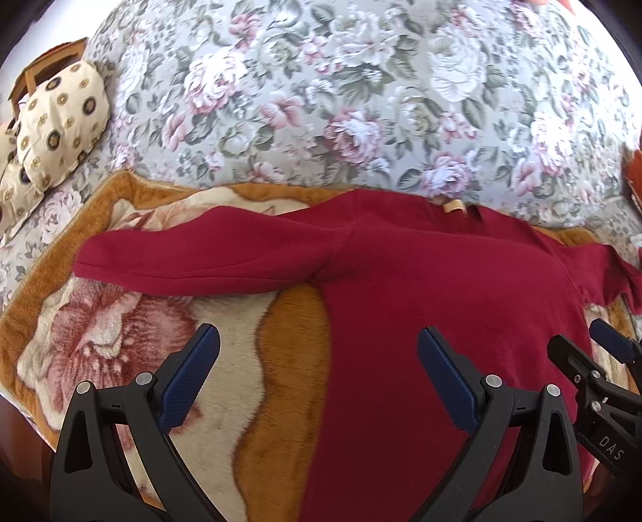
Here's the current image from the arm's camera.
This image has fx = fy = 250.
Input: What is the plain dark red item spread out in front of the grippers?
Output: It is a long-sleeved top, like a sweater.
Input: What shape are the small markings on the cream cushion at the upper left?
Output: The markings are round, like small circles or dots.
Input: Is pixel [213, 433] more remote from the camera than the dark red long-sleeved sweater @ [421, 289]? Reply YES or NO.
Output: NO.
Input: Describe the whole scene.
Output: A dark red long-sleeved top is spread out on a brown and cream blanket with a large flower design. Beneath and behind it is fabric printed with pink and white flowers, with cream patterned cushions at the upper left. Black gripper jaws with dark blue pads reach in from the bottom and right of the view.
